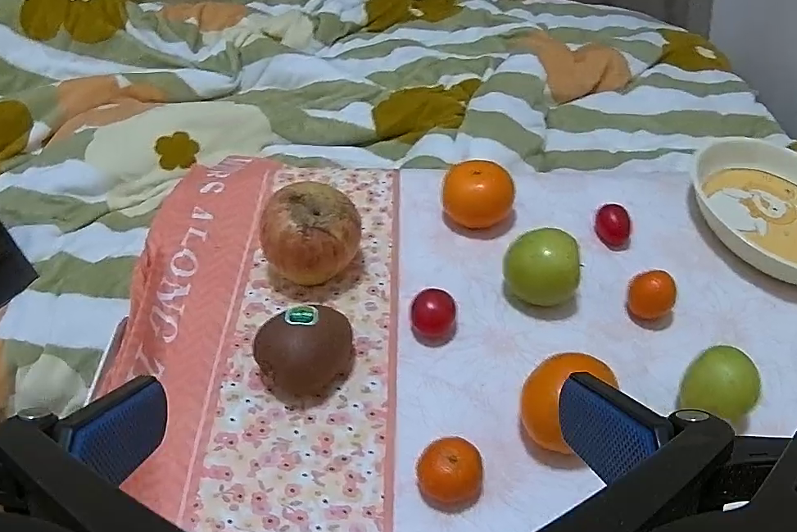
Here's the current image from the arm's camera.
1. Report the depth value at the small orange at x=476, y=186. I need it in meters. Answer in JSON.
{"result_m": 0.458}
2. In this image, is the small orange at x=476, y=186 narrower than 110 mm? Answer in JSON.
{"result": true}
